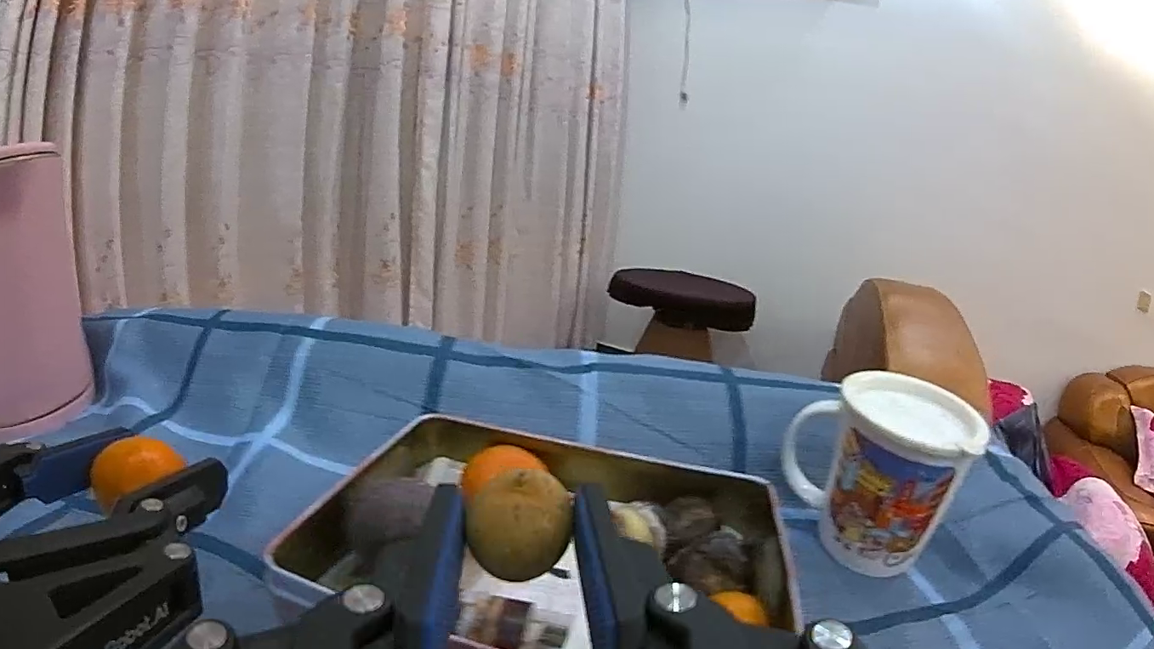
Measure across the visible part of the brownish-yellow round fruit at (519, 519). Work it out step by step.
Real size ≈ 2.6 cm
Endpoints: (519, 469), (519, 581)
Apparent size = 581 - 469 = 112 px
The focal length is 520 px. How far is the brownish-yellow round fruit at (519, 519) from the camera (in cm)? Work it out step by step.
Depth = focal length · real size / apparent size = 520 · 2.6 / 112 = 12.1 cm
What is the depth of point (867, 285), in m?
1.25
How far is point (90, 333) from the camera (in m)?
0.38
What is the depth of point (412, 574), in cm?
8.4
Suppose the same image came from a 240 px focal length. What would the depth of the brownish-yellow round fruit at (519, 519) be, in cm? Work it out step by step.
Depth = focal length · real size / apparent size = 240 · 2.6 / 112 = 5.6 cm
